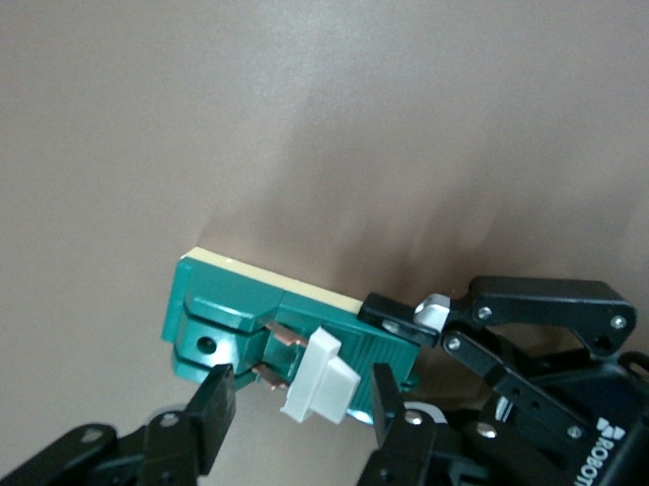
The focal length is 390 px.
Depth estimate for the spot at (x=464, y=338), please. -> 0.167 m
What's the distance to the spot at (x=210, y=68) from the camera position? -> 0.177 m
Depth reading at the spot at (x=224, y=188)? -> 0.190 m
The spot at (x=337, y=470) vs the spot at (x=437, y=331): is the first one farther from the camera? -> yes
